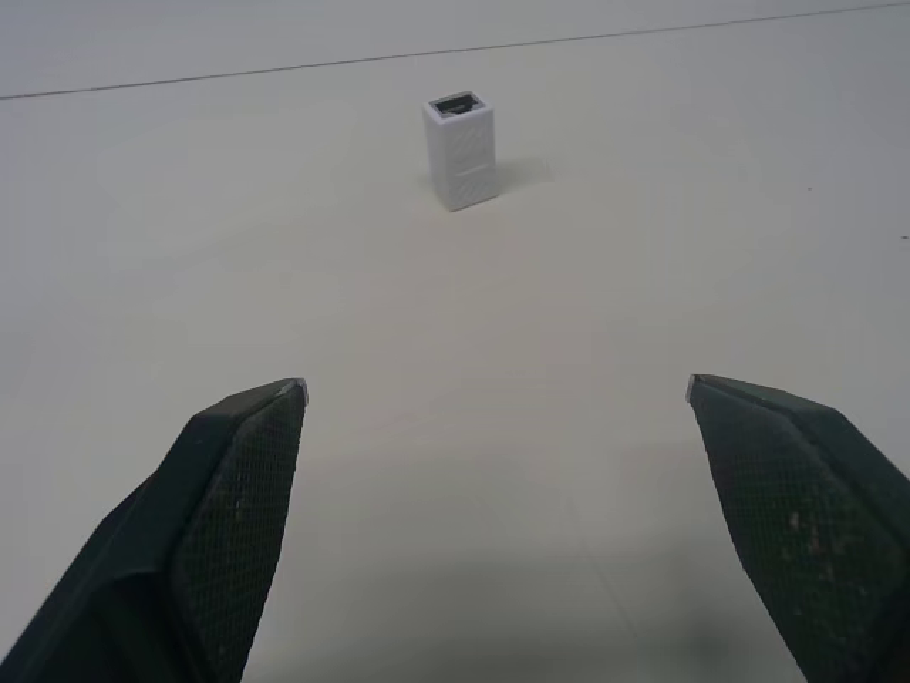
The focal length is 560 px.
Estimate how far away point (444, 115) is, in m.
0.194
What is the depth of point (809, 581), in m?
0.068
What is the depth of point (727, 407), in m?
0.089
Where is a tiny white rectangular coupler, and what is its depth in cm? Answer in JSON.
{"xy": [459, 148], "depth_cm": 19.3}
